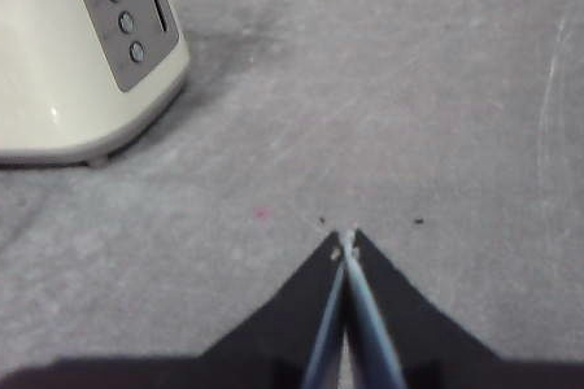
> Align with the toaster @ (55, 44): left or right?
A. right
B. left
B. left
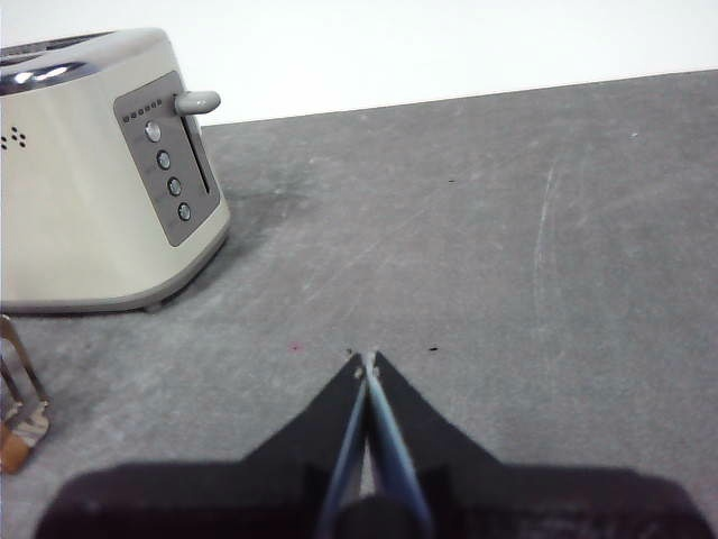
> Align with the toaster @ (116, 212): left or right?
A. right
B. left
B. left
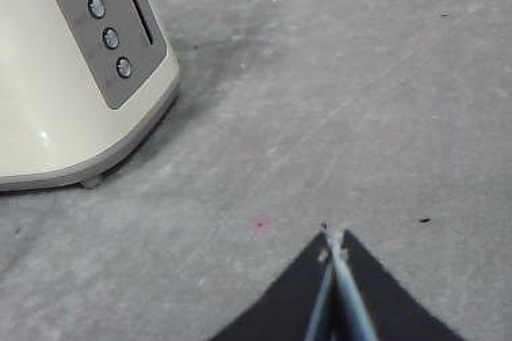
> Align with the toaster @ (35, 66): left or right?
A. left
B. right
A. left
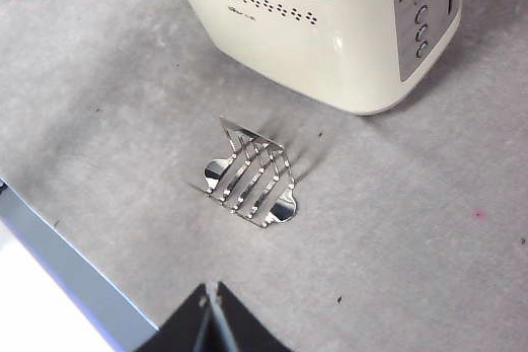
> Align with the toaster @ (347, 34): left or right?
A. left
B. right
B. right
